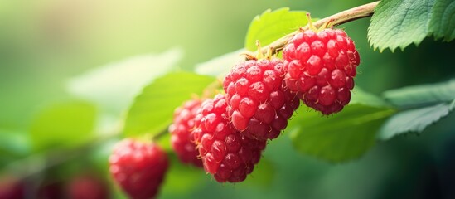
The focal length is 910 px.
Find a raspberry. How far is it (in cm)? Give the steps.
Pixel: (224, 143)
Edge pixels: (202, 103), (244, 180)
Size in the image = √((244 − 202)² + (180 − 103)²) = 88 px
True size ≈ 2.4 cm
Distance = focal length × true size / size in the image = 910 × 2.4 / 88 = 24.8 cm
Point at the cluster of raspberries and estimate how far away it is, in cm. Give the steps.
Pixel: (263, 103)
Edge pixels: (181, 157), (353, 43)
Size in the image = √((353 − 181)² + (157 − 43)²) = 206 px
True size ≈ 5.4 cm
Distance = focal length × true size / size in the image = 910 × 5.4 / 206 = 23.9 cm
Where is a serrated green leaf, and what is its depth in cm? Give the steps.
Pixel: (340, 129)
Edge pixels: (292, 143), (394, 111)
Size in the image = √((394 − 292)² + (143 − 111)²) = 107 px
True size ≈ 3.5 cm
Distance = focal length × true size / size in the image = 910 × 3.5 / 107 = 29.8 cm
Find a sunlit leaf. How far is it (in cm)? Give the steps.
Pixel: (123, 79)
Edge pixels: (77, 96), (182, 55)
Size in the image = √((182 − 77)² + (96 − 55)²) = 113 px
True size ≈ 5.1 cm
Distance = focal length × true size / size in the image = 910 × 5.1 / 113 = 41.1 cm
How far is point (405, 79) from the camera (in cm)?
34.3
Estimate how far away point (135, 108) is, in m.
0.31
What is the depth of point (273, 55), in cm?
25.0
